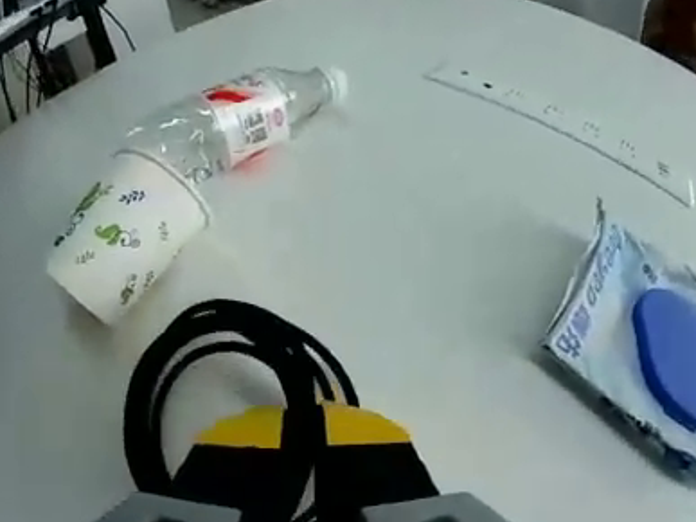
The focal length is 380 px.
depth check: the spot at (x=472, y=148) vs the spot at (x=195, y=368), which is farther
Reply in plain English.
Probably the spot at (x=472, y=148).
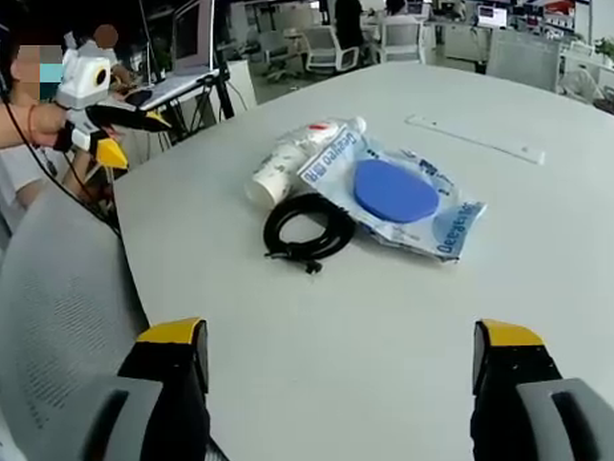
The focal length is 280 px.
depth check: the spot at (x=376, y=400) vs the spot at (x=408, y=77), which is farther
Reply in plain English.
Probably the spot at (x=408, y=77).
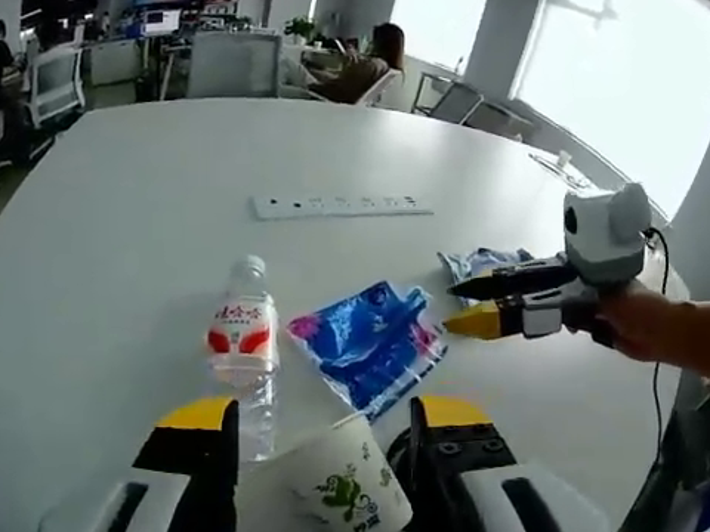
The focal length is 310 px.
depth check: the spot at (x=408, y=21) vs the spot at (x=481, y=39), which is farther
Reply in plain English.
Probably the spot at (x=408, y=21).
